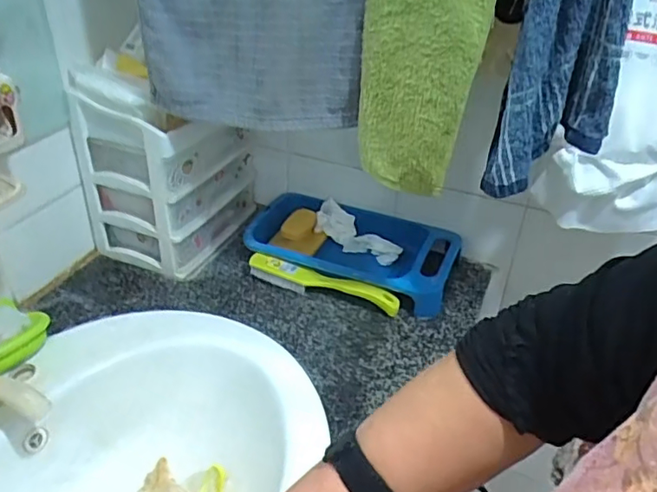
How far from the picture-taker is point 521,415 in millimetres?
330

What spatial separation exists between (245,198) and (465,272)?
40.0 cm

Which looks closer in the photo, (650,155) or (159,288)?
(650,155)

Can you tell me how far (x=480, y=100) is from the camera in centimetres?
80.2

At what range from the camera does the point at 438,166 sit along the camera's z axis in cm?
61.3

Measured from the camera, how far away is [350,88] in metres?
0.633

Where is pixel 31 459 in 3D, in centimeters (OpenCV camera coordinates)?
(-33.9, 24.4, 65.0)

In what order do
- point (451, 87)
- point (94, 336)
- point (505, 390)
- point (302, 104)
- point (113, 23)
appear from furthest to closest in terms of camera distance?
point (113, 23), point (94, 336), point (302, 104), point (451, 87), point (505, 390)

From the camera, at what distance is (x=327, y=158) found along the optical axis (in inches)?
37.67

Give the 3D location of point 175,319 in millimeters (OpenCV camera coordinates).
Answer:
(-212, 102, 791)

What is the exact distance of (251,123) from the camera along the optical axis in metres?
0.682

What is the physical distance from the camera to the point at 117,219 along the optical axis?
871 mm

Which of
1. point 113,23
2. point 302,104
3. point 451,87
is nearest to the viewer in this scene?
point 451,87

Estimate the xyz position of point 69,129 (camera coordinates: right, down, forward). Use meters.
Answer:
(-0.372, -0.167, 0.818)

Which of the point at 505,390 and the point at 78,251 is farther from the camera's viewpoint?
the point at 78,251

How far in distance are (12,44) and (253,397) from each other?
21.63 inches

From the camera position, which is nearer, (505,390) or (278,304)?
(505,390)

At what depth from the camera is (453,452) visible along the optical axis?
33.9cm

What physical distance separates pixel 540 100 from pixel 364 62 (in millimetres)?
182

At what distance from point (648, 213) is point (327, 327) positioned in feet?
1.425

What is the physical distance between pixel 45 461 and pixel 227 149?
1.659 feet

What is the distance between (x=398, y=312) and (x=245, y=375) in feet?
0.770

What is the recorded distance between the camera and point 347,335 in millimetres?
790
